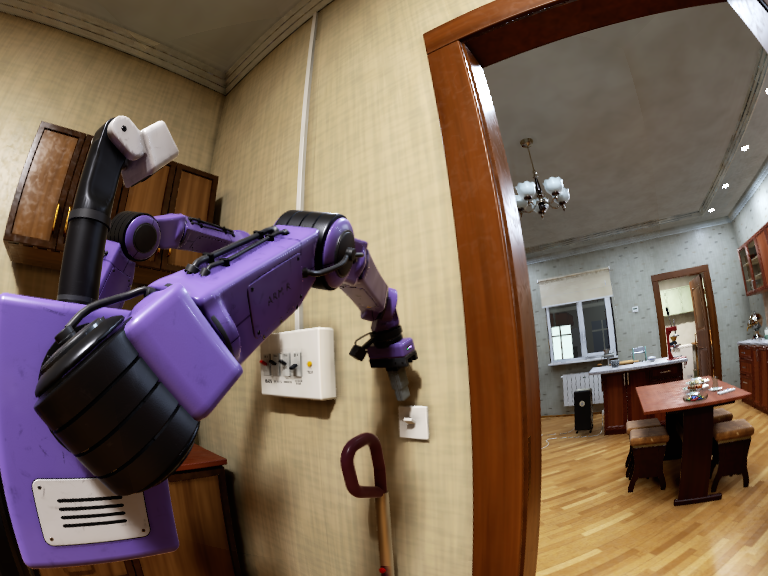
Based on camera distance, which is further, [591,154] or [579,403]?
[579,403]

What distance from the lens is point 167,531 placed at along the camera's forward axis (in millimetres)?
237

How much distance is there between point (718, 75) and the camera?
1.490 m

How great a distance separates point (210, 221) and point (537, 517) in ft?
5.291

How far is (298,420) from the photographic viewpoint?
1.034 m

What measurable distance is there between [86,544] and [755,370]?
5614 millimetres

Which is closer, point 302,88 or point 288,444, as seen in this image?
point 288,444

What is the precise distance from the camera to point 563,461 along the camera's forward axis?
3116 mm

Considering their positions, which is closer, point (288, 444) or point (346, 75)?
point (288, 444)

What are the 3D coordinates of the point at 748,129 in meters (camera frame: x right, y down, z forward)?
(3.536, -1.537, 1.854)

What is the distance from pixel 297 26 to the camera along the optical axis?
1.485 meters

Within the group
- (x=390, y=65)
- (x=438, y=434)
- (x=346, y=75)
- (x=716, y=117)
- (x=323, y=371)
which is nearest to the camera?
(x=438, y=434)

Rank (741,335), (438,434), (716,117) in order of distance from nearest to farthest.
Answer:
1. (438,434)
2. (716,117)
3. (741,335)

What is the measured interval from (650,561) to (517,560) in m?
1.495

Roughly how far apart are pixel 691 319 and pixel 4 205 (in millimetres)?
10861

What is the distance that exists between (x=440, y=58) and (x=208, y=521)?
70.10 inches

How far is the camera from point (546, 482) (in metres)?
2.644

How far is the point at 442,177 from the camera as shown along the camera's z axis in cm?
83.2

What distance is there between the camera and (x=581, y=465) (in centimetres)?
286.7

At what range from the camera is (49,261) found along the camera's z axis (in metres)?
0.960

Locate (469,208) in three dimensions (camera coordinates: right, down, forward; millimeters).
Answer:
(190, -176, 756)

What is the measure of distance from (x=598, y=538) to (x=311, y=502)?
1.836m

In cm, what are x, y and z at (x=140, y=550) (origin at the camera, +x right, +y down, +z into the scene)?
(-22.6, 24.3, 20.8)
